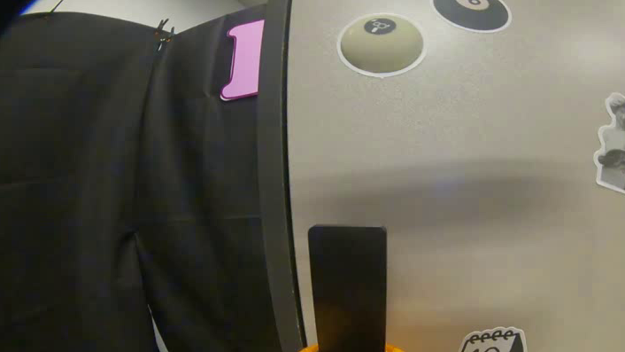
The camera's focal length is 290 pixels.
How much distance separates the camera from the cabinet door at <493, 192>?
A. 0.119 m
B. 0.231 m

A

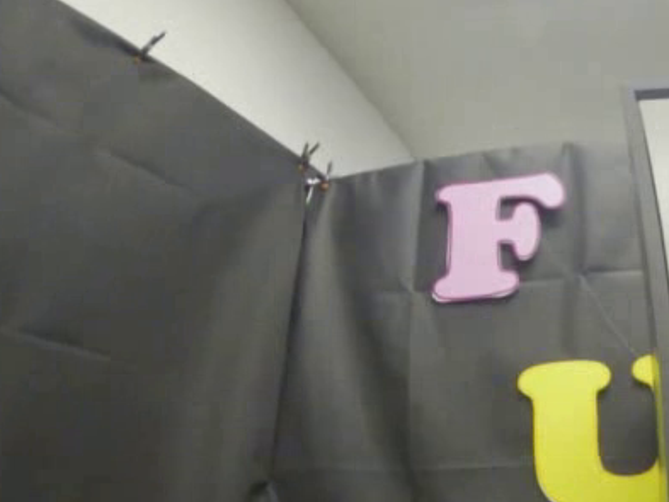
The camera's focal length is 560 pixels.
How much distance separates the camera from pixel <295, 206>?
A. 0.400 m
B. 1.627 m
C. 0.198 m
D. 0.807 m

B

